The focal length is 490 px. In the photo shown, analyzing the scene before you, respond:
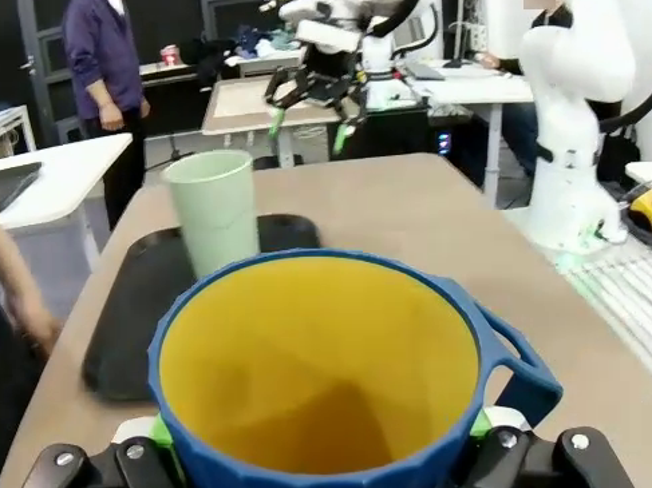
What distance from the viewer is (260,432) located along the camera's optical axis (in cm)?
14.9

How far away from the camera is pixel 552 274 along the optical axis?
21.12 inches

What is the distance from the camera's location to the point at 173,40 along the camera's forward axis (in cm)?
405.4

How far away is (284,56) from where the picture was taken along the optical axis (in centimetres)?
339.2

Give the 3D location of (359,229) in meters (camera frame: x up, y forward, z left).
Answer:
(0.020, 0.668, -0.046)

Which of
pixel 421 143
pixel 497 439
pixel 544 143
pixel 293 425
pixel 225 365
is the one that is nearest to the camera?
pixel 497 439

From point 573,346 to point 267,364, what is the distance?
0.38 meters

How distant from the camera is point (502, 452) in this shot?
3.57 inches

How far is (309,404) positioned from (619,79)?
738 millimetres

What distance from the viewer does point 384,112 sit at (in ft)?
5.84

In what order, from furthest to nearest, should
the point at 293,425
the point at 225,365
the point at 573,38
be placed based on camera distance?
the point at 573,38
the point at 293,425
the point at 225,365

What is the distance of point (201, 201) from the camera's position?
440 millimetres

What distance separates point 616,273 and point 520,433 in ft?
2.67

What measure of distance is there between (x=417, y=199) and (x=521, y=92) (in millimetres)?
1416

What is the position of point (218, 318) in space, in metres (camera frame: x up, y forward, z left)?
(-0.021, 0.130, 0.029)

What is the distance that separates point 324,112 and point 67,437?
154.3 centimetres

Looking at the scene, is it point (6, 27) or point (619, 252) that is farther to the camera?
point (6, 27)

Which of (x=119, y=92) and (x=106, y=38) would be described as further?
(x=119, y=92)

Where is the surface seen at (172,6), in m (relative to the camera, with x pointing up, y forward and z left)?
(2.171, 3.910, 1.399)

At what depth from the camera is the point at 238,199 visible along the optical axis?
18.03 inches

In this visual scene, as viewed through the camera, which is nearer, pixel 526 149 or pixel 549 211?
pixel 549 211

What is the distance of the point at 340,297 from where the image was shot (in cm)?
13.9

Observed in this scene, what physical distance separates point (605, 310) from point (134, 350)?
0.67 metres
